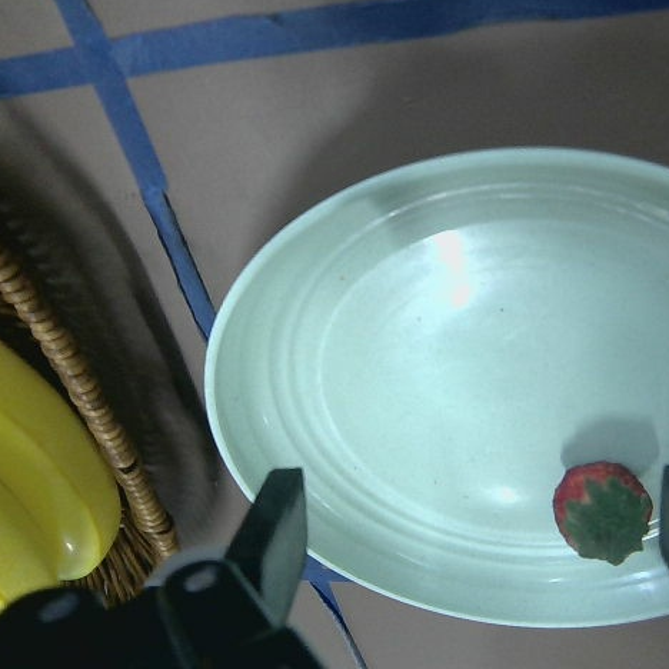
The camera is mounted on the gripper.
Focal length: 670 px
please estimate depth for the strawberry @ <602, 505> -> The strawberry @ <602, 505> sits 21.2 centimeters from the camera.
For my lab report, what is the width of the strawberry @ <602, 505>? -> The real-world width of the strawberry @ <602, 505> is close to 3.0 centimeters.
